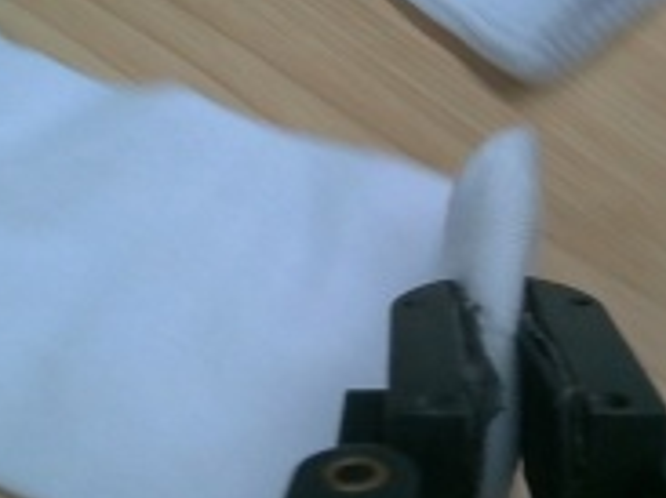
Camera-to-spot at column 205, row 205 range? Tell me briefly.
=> Roughly 15.3 centimeters.
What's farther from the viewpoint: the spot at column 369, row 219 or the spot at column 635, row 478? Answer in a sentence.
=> The spot at column 369, row 219 is further away.
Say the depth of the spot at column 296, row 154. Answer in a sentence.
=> I'd estimate 16.0 centimeters.
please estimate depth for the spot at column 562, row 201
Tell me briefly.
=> Depth: 14.9 centimeters.
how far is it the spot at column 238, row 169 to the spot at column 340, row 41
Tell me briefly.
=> Looks like 4.0 centimeters.
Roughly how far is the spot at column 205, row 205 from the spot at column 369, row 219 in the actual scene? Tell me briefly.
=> About 3.2 centimeters apart.
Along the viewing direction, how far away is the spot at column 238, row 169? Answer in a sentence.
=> The spot at column 238, row 169 sits about 15.8 centimeters away.
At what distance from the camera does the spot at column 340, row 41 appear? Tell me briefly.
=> Close to 17.6 centimeters.
